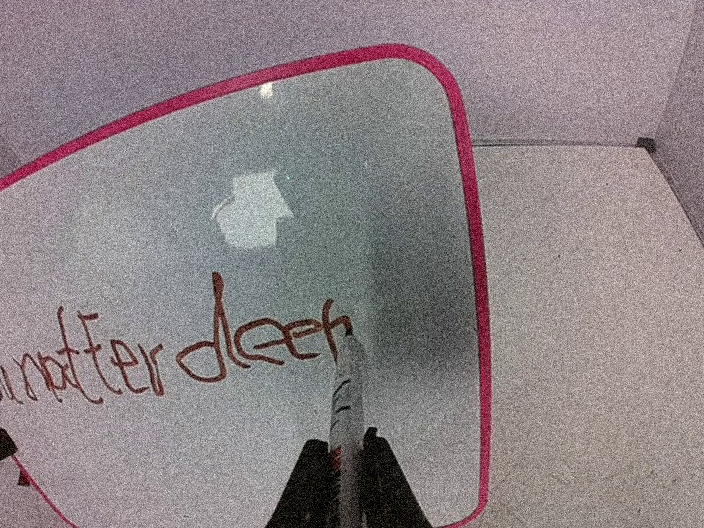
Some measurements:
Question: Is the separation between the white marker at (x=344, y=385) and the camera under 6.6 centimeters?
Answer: No

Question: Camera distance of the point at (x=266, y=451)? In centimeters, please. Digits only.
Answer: 18.0

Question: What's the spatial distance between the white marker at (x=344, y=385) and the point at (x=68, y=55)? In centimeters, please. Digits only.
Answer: 60.1

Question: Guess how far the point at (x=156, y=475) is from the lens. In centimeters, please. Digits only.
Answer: 19.0

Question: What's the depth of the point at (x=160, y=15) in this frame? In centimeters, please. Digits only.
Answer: 36.5

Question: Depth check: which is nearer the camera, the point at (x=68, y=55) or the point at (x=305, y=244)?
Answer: point at (x=305, y=244)

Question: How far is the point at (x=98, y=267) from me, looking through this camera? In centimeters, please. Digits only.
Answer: 14.8

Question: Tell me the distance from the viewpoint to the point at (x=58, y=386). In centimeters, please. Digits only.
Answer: 17.0

